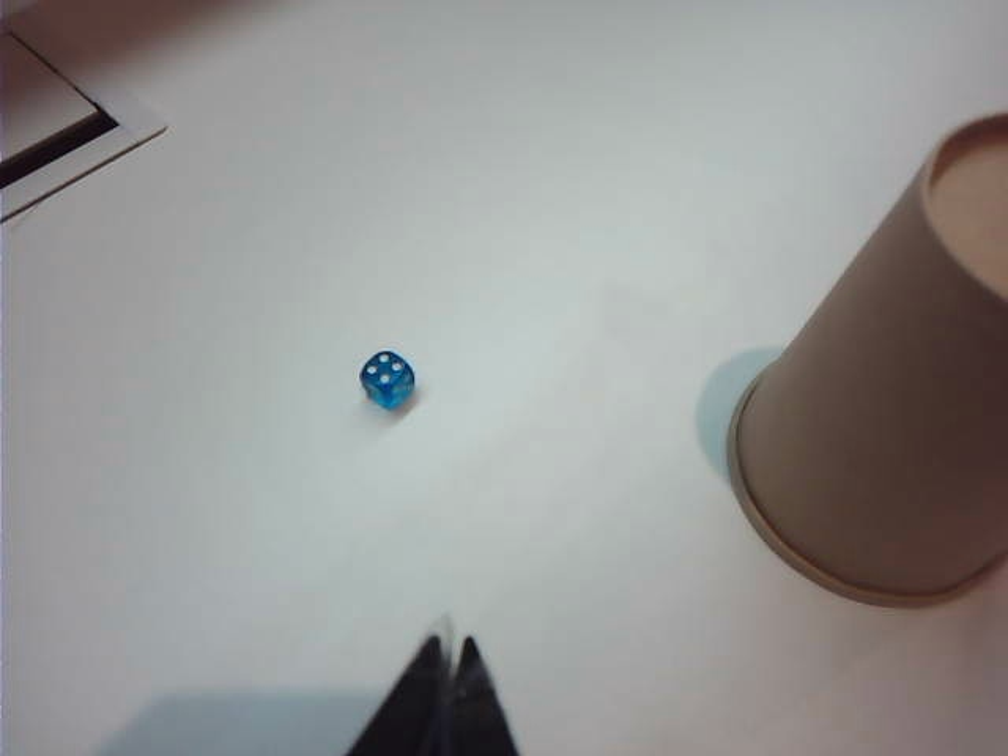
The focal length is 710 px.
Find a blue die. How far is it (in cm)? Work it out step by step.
Location: (386, 374)
Edge pixels: (368, 360), (405, 397)
Size in the image = √((405 - 368)² + (397 - 360)²) = 52 px
Actual size ≈ 1.5 cm
Distance = focal length × actual size / size in the image = 710 × 1.5 / 52 = 20.5 cm
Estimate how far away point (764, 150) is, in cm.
26.7
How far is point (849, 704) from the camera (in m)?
0.165
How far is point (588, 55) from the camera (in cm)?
29.9
